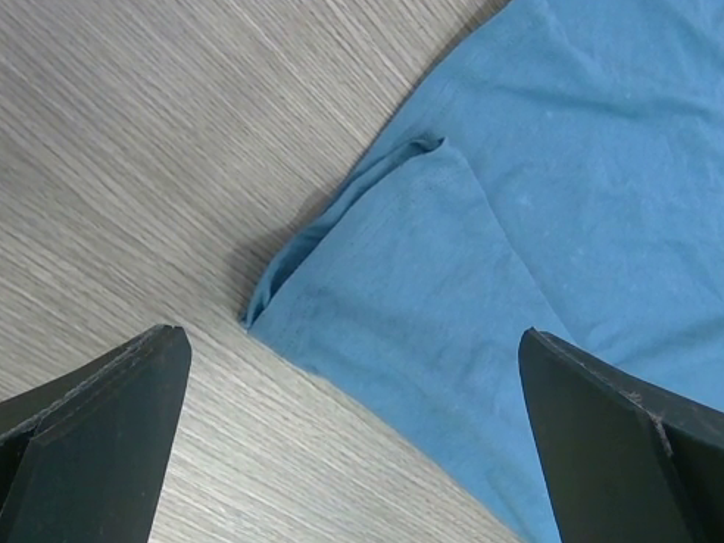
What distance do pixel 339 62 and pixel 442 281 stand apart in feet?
0.371

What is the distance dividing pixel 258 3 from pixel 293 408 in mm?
178

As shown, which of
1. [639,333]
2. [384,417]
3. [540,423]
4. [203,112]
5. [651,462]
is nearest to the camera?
[651,462]

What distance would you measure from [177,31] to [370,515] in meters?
0.242

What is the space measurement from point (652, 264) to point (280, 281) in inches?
9.66

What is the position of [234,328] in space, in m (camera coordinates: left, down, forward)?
(0.055, 0.025, 0.252)

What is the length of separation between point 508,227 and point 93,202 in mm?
200

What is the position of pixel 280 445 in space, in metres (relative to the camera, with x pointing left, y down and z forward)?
(0.038, 0.080, 0.268)

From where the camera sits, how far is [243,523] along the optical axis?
0.265 meters

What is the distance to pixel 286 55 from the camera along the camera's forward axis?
0.246 meters

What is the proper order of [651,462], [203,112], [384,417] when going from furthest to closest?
[384,417] > [203,112] > [651,462]

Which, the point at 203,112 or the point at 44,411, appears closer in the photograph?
the point at 44,411

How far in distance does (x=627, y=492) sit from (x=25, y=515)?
0.088m

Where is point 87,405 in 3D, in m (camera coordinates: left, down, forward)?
(0.045, 0.022, 0.094)

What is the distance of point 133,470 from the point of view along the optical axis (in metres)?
0.113

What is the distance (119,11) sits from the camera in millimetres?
217

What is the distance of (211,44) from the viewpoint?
0.233 meters

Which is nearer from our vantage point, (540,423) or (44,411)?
(44,411)

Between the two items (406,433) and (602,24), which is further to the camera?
(602,24)

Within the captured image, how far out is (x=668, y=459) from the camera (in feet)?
0.256

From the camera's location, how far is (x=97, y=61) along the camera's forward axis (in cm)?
21.6

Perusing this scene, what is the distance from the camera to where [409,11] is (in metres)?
0.269

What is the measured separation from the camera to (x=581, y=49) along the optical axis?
0.314m
